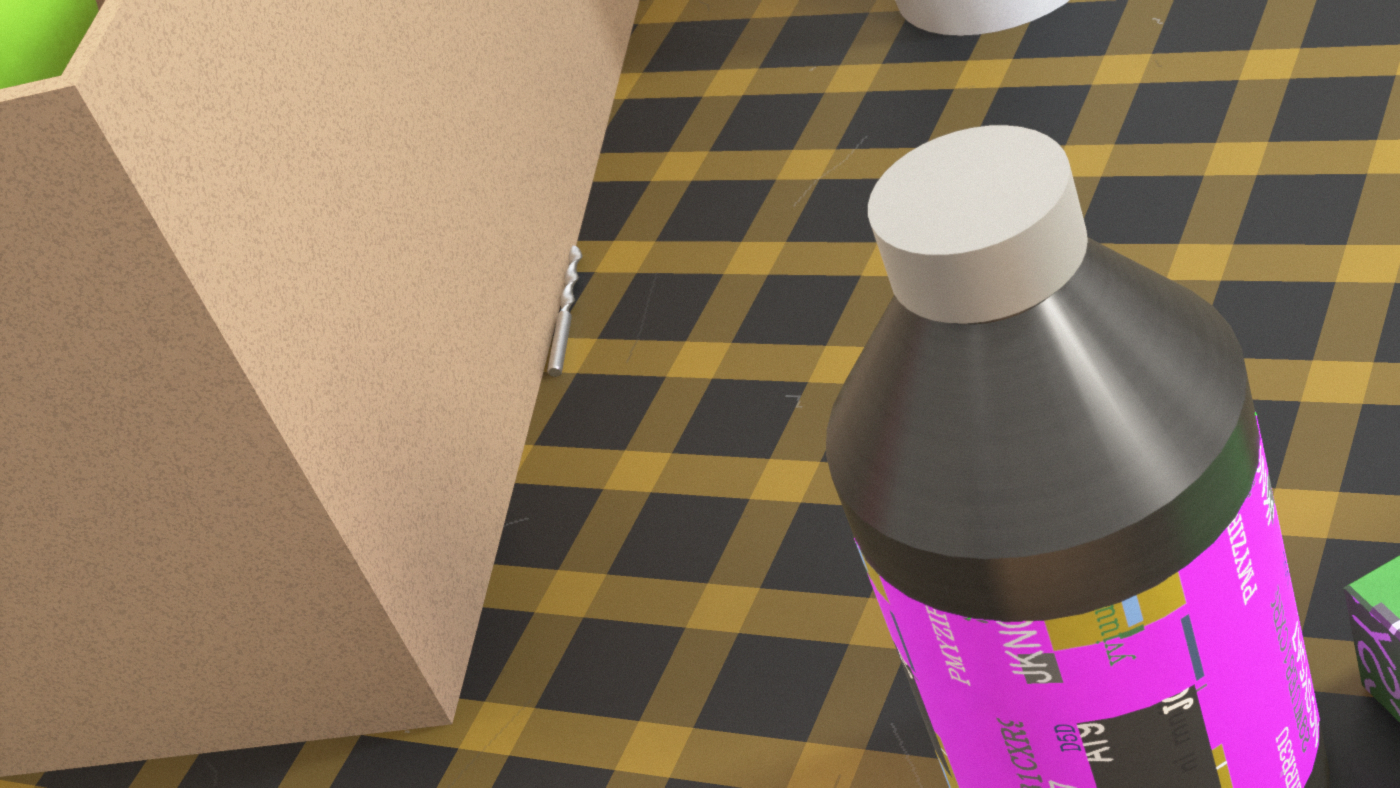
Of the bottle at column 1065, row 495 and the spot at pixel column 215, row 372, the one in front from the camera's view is the bottle at column 1065, row 495.
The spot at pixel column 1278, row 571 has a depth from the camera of 14.0in.
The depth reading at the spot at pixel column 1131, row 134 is 22.0in.
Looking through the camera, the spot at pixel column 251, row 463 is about 16.9in away.
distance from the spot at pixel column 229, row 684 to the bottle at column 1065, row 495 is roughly 8.8in
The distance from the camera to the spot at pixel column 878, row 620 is 18.1in.
